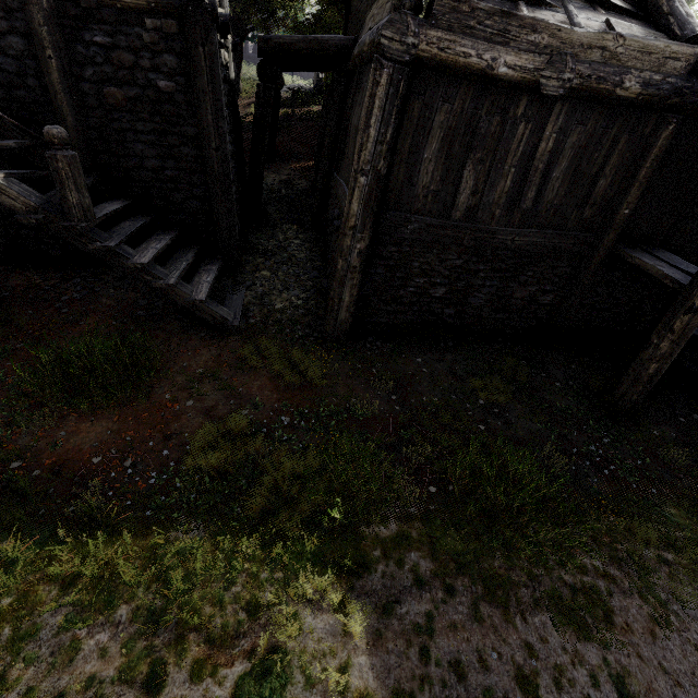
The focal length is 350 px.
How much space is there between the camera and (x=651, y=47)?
17.5 ft

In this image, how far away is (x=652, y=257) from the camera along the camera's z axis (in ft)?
21.5

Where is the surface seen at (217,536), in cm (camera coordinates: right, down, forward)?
(-147, 209, 389)

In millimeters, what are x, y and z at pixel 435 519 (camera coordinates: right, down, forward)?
(1081, 2128, 4352)

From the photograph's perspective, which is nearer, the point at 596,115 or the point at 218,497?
the point at 218,497

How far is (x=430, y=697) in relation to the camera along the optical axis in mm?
2969

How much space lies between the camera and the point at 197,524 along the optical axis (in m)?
4.04

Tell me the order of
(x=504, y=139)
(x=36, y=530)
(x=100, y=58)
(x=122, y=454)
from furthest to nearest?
(x=100, y=58), (x=504, y=139), (x=122, y=454), (x=36, y=530)

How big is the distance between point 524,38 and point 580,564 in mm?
7097

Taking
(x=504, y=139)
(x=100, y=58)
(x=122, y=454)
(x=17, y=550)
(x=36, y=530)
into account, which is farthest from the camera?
(x=100, y=58)

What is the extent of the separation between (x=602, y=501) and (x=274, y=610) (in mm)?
4449

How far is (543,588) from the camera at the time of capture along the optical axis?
12.3 ft

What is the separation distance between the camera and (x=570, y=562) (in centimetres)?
402

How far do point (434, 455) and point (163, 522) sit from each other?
12.0 ft

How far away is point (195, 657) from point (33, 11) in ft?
30.7

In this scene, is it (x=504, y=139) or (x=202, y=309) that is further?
(x=202, y=309)

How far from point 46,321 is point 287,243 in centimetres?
571

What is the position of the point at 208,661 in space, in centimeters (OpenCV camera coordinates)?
(-120, 268, 299)

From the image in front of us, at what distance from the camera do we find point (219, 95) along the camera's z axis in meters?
6.74

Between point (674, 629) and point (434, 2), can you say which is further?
point (434, 2)

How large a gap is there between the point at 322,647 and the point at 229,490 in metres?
2.02

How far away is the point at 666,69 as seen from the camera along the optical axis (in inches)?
216

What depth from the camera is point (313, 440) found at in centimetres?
523
